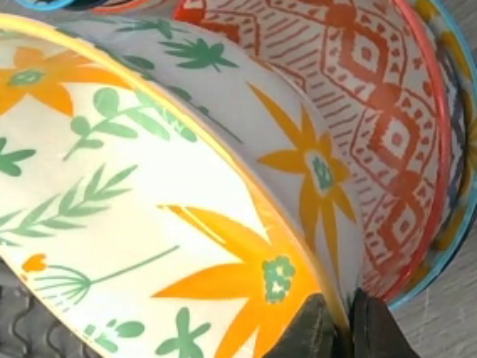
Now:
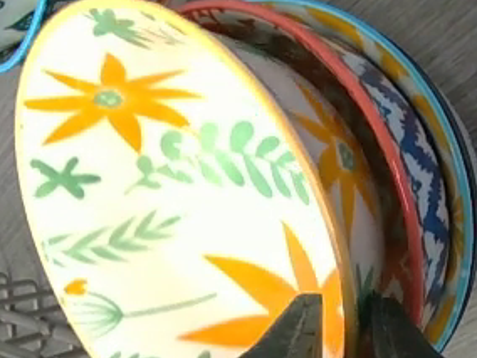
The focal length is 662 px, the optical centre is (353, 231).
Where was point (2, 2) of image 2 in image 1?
out of view
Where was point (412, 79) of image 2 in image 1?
[443, 17]
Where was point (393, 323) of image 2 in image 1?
on the gripper
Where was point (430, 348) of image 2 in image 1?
on the gripper
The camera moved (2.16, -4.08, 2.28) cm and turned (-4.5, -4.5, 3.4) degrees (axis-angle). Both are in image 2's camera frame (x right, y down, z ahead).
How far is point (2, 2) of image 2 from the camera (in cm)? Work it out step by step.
Same point in image 1: out of view, so can't triangulate
Estimated depth: about 18.3 cm
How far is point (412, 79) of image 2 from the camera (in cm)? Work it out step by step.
Same point in image 1: (443, 17)
Lens distortion: small
Corrected for the turn = (443, 17) rotated by (4.5, 4.5, -3.4) degrees = (485, -52)
Parallax in y = -52 - 79 = -131 px
Pixels from centre = -52 - 231 = -283 px
Depth = (focal length * move down - pixels from centre * move ahead) / parallax = (662 * (-4.08) - (-283) * 2.28) / (-131) = (-2700.96 - (-645.24)) / (-131) = -2055.72 / (-131) = 15.7 cm
